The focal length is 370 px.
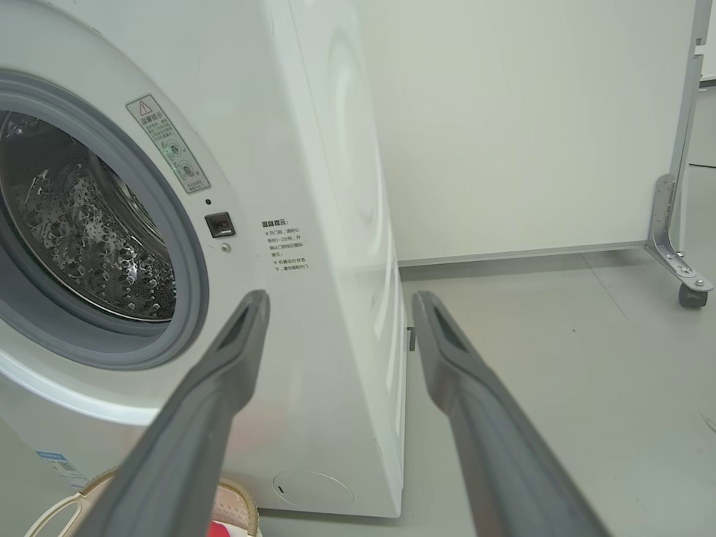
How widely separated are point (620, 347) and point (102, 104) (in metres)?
0.806

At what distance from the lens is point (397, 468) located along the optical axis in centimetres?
47.2

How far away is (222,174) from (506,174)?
2.211 ft

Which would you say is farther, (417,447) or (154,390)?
(417,447)

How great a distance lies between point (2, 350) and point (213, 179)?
39.0 cm

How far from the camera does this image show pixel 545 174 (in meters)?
0.775

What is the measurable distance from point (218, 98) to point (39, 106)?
0.498ft

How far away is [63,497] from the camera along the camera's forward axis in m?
0.565

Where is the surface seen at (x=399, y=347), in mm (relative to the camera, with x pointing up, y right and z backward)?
(-134, 69, -632)

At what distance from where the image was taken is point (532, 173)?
2.545 ft

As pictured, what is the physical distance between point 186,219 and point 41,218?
0.947ft

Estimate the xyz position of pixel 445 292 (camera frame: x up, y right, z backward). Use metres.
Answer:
(-0.060, 0.210, -0.912)

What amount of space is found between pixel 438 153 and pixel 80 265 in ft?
2.176

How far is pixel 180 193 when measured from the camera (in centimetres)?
27.5

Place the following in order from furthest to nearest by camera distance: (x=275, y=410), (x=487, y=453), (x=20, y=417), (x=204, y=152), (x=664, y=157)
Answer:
(x=664, y=157) → (x=20, y=417) → (x=275, y=410) → (x=204, y=152) → (x=487, y=453)

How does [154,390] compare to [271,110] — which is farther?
[154,390]

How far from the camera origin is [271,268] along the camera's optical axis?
0.919 ft

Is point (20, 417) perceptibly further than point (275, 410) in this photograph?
Yes

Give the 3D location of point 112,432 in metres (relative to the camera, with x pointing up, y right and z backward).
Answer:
(-0.207, -0.306, -0.430)

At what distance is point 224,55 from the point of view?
21.2 centimetres

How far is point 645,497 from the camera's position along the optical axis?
454mm

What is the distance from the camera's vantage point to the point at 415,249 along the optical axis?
2.976 ft

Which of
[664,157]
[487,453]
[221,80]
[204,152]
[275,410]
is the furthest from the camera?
[664,157]
